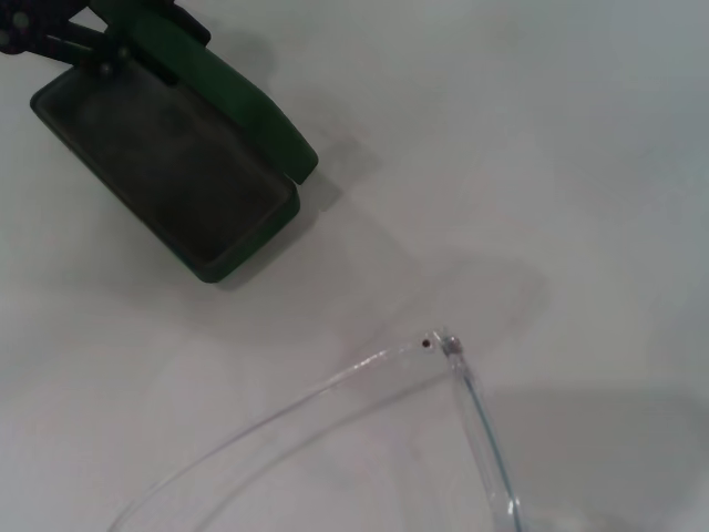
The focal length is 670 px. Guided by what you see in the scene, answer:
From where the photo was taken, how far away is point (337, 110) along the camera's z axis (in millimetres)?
413

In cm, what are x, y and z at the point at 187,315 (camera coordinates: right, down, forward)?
(-8.8, 2.4, 34.0)

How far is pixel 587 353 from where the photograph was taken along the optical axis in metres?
0.334

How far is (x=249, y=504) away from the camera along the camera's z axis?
29.5 cm

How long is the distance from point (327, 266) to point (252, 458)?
0.105 metres

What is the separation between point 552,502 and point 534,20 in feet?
1.016

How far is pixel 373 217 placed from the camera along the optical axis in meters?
0.371

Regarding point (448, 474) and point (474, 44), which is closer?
point (448, 474)

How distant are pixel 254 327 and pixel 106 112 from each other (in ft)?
0.454

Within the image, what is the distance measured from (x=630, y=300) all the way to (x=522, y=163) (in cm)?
10.0

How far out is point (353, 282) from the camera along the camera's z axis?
351 millimetres

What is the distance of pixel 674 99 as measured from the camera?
41.6 centimetres

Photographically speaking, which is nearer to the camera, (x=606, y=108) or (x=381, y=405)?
(x=381, y=405)

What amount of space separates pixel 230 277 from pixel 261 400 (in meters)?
0.070

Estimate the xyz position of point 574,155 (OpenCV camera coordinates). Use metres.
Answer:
(0.124, -0.065, 0.395)

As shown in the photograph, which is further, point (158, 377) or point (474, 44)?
point (474, 44)

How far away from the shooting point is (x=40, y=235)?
14.30 inches

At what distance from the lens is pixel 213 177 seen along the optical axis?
0.344m

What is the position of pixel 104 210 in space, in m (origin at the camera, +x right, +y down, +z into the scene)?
(-0.142, -0.032, 0.372)

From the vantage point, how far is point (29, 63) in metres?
0.433

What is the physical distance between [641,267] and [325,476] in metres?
0.198
